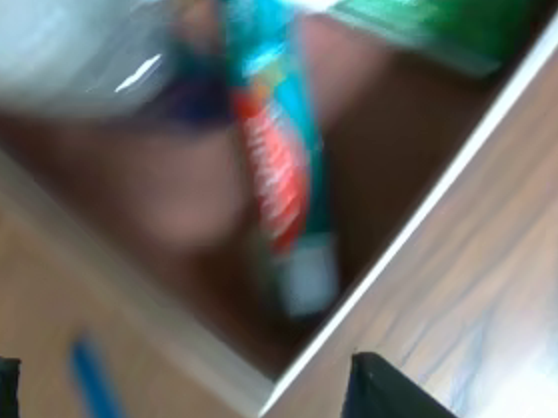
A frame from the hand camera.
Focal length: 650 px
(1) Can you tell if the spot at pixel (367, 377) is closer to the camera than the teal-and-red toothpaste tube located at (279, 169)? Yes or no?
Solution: yes
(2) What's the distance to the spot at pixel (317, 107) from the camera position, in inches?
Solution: Around 11.1 in.
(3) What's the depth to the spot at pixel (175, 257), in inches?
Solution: I'd estimate 11.4 in.
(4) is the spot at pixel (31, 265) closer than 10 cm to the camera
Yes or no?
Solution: no
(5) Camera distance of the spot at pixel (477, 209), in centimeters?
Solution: Estimated at 27.4 cm.
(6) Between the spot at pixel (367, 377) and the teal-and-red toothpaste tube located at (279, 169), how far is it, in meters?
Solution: About 0.179 m, straight-line.
